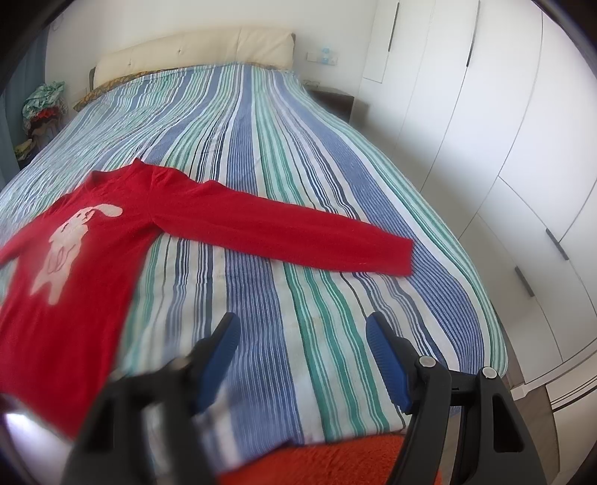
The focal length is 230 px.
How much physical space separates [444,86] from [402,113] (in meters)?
0.428

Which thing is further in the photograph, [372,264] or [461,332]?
[372,264]

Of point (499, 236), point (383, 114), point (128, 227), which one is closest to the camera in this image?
point (128, 227)

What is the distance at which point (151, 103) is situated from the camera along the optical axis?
0.921 meters

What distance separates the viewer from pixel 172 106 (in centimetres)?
87.4

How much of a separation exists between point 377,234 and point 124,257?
33.4cm

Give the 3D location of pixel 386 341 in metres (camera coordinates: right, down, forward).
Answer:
(0.035, 0.035, 0.087)

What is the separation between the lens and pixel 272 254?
26.9 cm

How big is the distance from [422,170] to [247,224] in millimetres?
1246

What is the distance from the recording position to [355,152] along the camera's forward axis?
44.0 centimetres

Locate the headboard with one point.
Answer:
(194,52)

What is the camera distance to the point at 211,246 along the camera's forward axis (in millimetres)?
266

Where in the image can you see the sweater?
(86, 254)

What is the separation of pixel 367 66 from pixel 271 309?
2.112 metres

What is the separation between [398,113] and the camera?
1.232m

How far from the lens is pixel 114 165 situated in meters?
0.396

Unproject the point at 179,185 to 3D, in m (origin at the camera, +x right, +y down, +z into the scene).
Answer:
(-0.210, -0.124, 0.346)

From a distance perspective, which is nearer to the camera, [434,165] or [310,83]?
[434,165]

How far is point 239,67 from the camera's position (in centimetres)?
111.8
